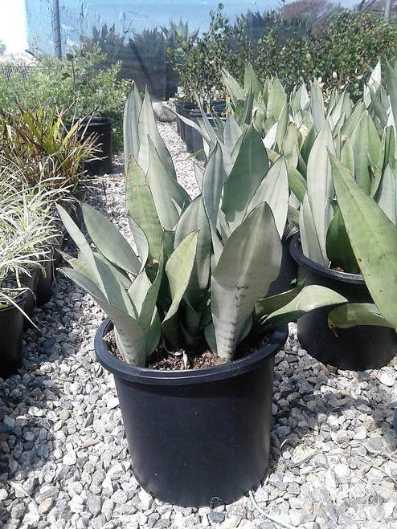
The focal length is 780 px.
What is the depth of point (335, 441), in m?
1.49
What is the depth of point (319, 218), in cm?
163.9
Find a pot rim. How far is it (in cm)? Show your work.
Location: (186, 374)
Endpoints: (102, 364), (280, 348)
Size in the image = √((280 - 102)² + (364 - 348)²) = 179 px
Actual size ≈ 27.8 cm
Distance = focal length · actual size / size in the image = 780 · 27.8 / 179 = 121.1 cm
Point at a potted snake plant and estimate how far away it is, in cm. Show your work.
Location: (191, 313)
Endpoints: (146, 95), (204, 502)
Size in the image = √((204 - 146)² + (502 - 95)²) = 411 px
Actual size ≈ 66.7 cm
Distance = focal length · actual size / size in the image = 780 · 66.7 / 411 = 126.6 cm
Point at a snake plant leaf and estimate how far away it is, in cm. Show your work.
Location: (243, 276)
Endpoints: (218, 353), (266, 204)
Size in the image = √((266 - 218)² + (353 - 204)²) = 157 px
Actual size ≈ 22.8 cm
Distance = focal length · actual size / size in the image = 780 · 22.8 / 157 = 113.3 cm
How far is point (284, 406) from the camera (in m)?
1.59
